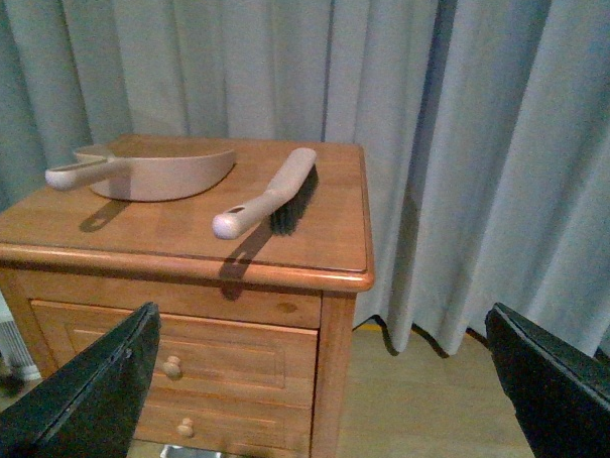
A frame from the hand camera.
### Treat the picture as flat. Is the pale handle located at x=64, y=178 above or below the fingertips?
Above

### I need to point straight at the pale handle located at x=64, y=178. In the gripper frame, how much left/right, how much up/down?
Left 9 inches, then down 3 inches

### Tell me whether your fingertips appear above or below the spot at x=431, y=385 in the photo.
Above

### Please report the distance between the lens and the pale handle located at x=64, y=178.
15 inches

